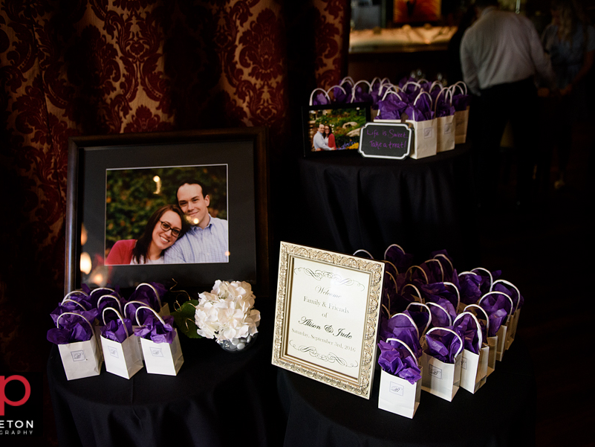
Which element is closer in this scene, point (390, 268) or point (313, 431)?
point (313, 431)

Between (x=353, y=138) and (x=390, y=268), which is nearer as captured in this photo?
(x=390, y=268)

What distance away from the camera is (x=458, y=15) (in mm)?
5665

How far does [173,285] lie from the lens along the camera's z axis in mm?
1287

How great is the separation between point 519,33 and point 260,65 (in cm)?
241

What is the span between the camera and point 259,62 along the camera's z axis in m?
1.54

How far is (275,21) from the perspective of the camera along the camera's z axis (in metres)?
1.49

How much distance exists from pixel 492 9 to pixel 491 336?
2.95 metres

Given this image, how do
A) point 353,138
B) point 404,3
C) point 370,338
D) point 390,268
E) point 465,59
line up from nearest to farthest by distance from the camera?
point 370,338 → point 390,268 → point 353,138 → point 465,59 → point 404,3

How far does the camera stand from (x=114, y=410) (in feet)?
3.35

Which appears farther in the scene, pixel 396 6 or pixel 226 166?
pixel 396 6

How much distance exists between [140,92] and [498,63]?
8.84 feet

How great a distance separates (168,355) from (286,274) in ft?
1.14

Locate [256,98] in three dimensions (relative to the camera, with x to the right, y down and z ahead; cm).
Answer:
(-15, -45, 158)

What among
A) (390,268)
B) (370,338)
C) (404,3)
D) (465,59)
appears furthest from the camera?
(404,3)

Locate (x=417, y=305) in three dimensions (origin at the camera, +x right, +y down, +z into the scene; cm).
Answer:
(28, 19, 102)

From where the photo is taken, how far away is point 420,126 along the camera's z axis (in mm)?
1387

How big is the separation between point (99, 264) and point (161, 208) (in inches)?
9.8

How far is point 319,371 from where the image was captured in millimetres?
1044

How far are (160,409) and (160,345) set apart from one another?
143mm

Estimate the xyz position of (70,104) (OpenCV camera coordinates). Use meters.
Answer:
(-0.72, -0.38, 1.39)

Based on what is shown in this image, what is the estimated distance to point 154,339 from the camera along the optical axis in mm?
1037

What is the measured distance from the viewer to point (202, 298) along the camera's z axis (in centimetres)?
106
